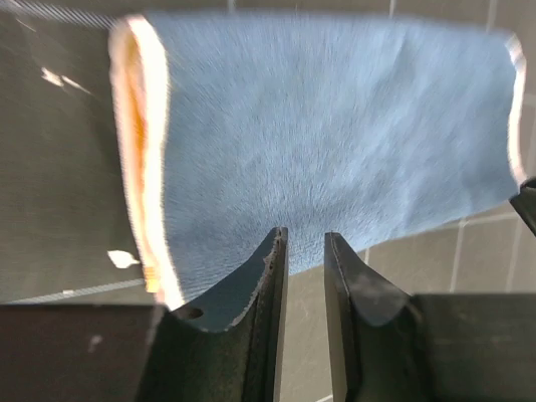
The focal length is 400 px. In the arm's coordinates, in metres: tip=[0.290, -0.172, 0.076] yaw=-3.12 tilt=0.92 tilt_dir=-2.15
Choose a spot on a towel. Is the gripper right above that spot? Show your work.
Towel: at (323, 138)
Where the gripper would land: (248, 216)
Error right in the picture ≈ 0.045 m
Error up in the picture ≈ 0.036 m
Picture right, in the arm's axes = (cos(yaw), sin(yaw)) = (cos(-3.12), sin(-3.12)) = (-1.000, -0.022)
Picture up, in the arm's axes = (-sin(yaw), cos(yaw)) = (0.022, -1.000)
Move = error right × picture right + error up × picture up = 0.045 × (-1.000, -0.022) + 0.036 × (0.022, -1.000) = (-0.044, -0.037) m
Target = tip + move = (0.290, -0.172) + (-0.044, -0.037) = (0.246, -0.209) m
Distance to move = √((-0.044)² + (-0.037)²) = 0.057 m
Lined up (within 0.02 m)? 0.057 ≥ 0.02, so no
